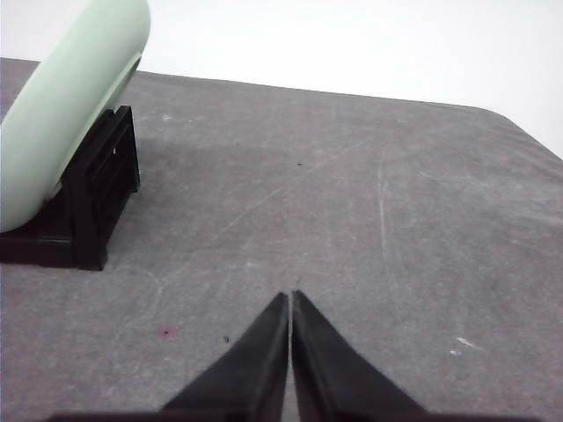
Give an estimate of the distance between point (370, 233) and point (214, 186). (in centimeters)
15.7 centimetres

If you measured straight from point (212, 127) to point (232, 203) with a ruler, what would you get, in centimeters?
17.8 centimetres

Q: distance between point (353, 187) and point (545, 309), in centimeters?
20.1 centimetres

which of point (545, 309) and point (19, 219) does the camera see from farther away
point (545, 309)

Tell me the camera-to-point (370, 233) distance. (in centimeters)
35.8 centimetres

